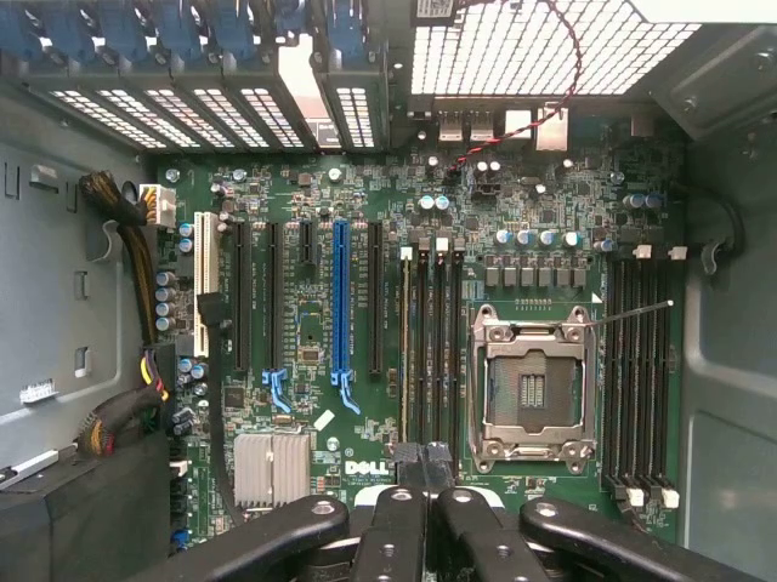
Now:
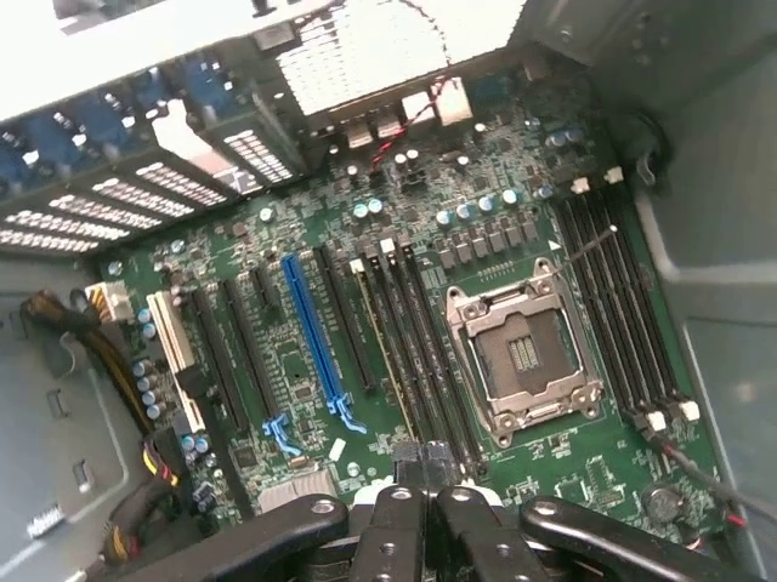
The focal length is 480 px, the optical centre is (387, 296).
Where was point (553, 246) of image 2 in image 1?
[594, 299]
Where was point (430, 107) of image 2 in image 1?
[530, 127]
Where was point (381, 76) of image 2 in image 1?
[498, 83]
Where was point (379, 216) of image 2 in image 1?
[442, 213]
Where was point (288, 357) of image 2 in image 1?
[308, 316]
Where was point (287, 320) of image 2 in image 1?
[319, 282]
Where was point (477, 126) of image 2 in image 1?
[565, 162]
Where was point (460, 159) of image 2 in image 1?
[538, 187]
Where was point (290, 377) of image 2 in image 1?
[303, 337]
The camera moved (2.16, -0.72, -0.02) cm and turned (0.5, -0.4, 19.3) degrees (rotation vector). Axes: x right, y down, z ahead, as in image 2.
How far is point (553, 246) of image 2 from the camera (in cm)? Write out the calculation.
In image 1: (594, 299)
Lens distortion: small
Corrected for the turn = (594, 299) rotated by (-0.5, 0.4, -19.3) degrees = (588, 234)
Shift in x = 588 - 553 = 35 px
Pixels from centre = 588 - 387 = 201 px
Depth = (focal length × move right - pixels from centre × move ahead) / shift = (480 × 2.16 - 201 × (-0.02)) / 35 = (1036.8 - (-4.02)) / 35 = 1040.82 / 35 = 29.7 cm
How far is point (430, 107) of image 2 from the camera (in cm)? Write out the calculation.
In image 1: (530, 127)
Lens distortion: small
Corrected for the turn = (530, 127) rotated by (-0.5, 0.4, -19.3) degrees = (470, 93)
Shift in x = 470 - 430 = 40 px
Pixels from centre = 470 - 387 = 83 px
Depth = (focal length × move right - pixels from centre × move ahead) / shift = (480 × 2.16 - 83 × (-0.02)) / 40 = (1036.8 - (-1.66)) / 40 = 1038.46 / 40 = 26.0 cm
